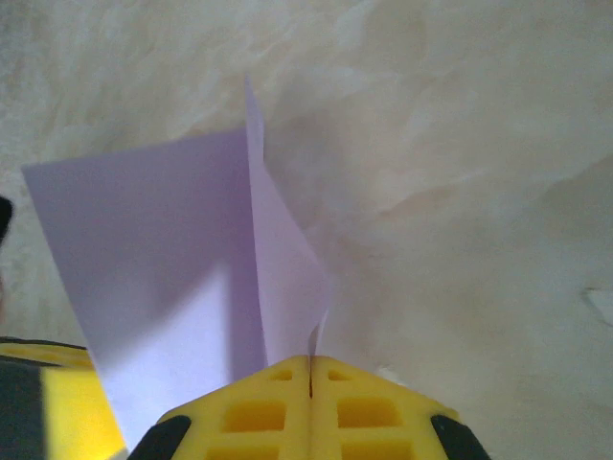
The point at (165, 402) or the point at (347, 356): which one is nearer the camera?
the point at (347, 356)
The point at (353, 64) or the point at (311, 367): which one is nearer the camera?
the point at (311, 367)
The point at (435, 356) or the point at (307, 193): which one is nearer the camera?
the point at (435, 356)
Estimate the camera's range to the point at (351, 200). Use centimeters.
11cm
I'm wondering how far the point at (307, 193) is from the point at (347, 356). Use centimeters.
5cm
